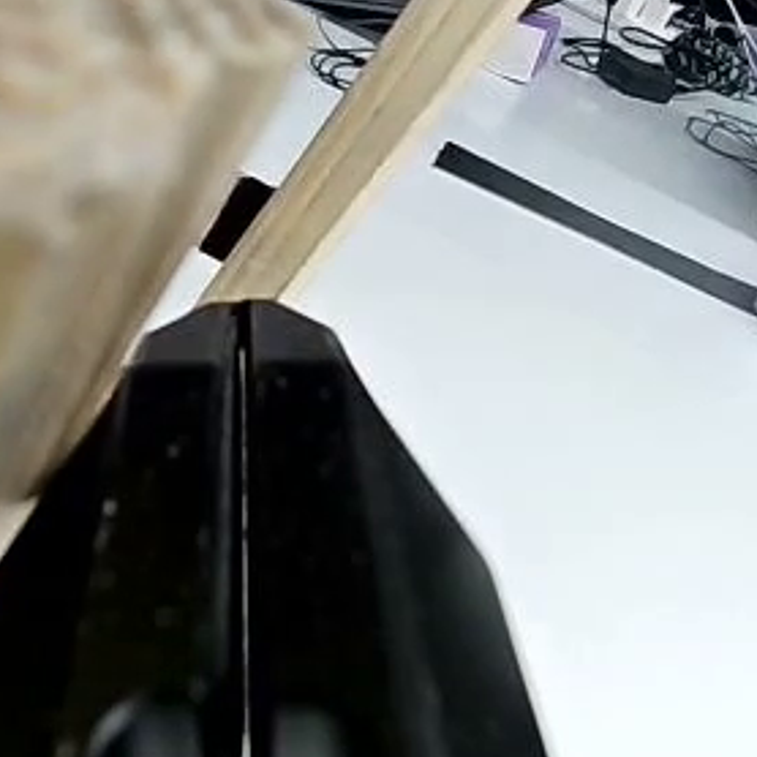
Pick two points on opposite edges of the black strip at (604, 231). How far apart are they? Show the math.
Real size ≈ 26.1 cm
Opposite edges: (439, 153), (752, 302)
Apparent size = sqrt((752 - 439)^2 + (302 - 153)^2) = 347 px
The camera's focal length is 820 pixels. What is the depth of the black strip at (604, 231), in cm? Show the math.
Depth = focal length * real size / apparent size = 820 * 26.1 / 347 = 61.7 cm
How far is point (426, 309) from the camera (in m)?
0.474
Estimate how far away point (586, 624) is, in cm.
31.9
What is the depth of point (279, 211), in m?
0.113
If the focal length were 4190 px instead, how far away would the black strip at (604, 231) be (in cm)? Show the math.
Depth = focal length * real size / apparent size = 4190 * 26.1 / 347 = 315.2 cm
